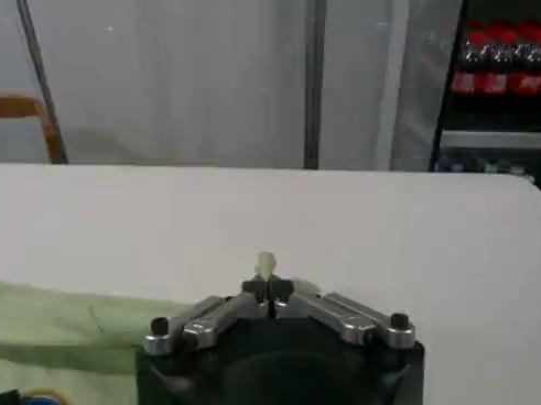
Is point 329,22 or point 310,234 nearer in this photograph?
point 310,234

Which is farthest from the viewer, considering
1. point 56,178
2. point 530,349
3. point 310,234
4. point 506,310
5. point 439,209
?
point 56,178

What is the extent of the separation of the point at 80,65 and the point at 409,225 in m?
1.640

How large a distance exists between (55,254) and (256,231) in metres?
0.226

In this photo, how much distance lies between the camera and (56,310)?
315 mm

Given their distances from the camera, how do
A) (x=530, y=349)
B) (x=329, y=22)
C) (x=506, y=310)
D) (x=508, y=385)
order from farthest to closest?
(x=329, y=22), (x=506, y=310), (x=530, y=349), (x=508, y=385)

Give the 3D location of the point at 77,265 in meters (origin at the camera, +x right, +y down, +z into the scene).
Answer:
(-0.204, 0.067, 0.376)

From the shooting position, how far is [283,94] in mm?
1560

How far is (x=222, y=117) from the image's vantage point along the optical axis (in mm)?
1628

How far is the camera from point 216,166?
1.739 m

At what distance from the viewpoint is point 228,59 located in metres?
1.514

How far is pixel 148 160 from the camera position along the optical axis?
1764 mm

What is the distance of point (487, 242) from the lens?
15.97 inches

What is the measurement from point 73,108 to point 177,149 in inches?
20.38

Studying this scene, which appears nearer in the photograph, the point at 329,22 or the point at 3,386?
the point at 3,386

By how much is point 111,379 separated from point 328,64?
4.718 feet

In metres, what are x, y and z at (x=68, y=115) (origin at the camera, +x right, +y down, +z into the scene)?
(-0.951, -0.412, 1.686)

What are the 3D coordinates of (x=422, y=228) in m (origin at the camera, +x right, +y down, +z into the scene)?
(0.179, 0.031, 0.435)

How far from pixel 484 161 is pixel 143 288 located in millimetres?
1090

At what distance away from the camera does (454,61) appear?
2.569 feet

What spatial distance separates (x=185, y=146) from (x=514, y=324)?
5.153ft

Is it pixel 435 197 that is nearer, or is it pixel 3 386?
pixel 3 386

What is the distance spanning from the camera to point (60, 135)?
1735 millimetres
